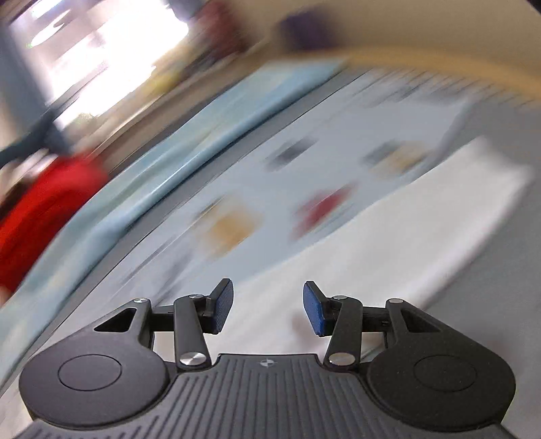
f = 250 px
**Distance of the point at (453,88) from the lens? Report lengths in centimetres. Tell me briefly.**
The point at (453,88) lies at roughly 36.2 cm from the camera.

